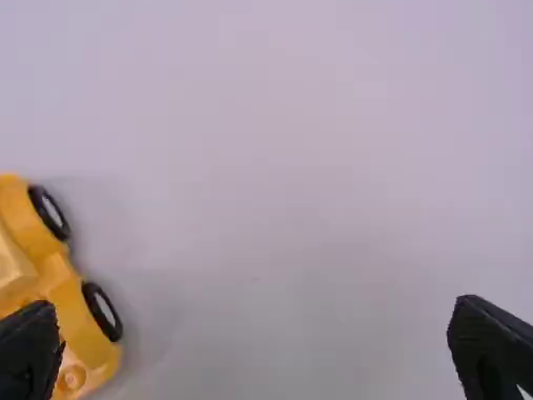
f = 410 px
<question>By how much, and which way, is the yellow car at (17, 282) off to the side of the gripper?</question>
<answer>Left 3.5 in</answer>
<question>After going 1 in forward, am I still short of the yellow car at (17, 282)? Yes or no?</question>
<answer>Yes</answer>
